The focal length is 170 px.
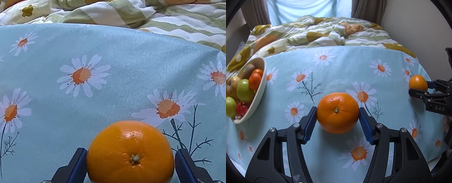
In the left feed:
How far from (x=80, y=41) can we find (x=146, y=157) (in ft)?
0.591

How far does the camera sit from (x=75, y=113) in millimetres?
160

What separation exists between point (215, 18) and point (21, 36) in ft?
2.065

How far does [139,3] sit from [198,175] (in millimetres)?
567

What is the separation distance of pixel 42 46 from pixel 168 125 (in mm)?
202

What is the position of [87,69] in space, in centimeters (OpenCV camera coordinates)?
(-2.9, -2.6, 18.8)

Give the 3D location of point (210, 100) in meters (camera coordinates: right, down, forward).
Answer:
(0.096, 0.007, 0.146)

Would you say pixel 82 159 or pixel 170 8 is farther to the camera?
pixel 170 8

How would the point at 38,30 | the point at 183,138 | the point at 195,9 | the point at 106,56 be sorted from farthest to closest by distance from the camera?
1. the point at 195,9
2. the point at 38,30
3. the point at 106,56
4. the point at 183,138

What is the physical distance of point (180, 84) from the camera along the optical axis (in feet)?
0.530

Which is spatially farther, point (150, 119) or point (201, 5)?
point (201, 5)

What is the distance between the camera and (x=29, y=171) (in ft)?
0.438

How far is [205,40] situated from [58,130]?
1.298 ft

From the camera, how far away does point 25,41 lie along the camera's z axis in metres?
0.245

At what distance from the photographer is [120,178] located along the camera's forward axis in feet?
0.271

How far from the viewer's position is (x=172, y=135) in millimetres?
135

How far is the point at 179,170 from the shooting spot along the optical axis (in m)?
0.093

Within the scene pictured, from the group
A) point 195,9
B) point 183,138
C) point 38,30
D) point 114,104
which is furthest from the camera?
point 195,9

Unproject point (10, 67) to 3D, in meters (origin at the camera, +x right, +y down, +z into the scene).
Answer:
(-0.155, -0.040, 0.217)

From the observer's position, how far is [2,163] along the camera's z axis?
0.459 feet

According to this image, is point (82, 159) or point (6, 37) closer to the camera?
point (82, 159)

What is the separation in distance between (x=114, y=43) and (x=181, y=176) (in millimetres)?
170

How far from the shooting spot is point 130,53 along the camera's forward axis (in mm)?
193
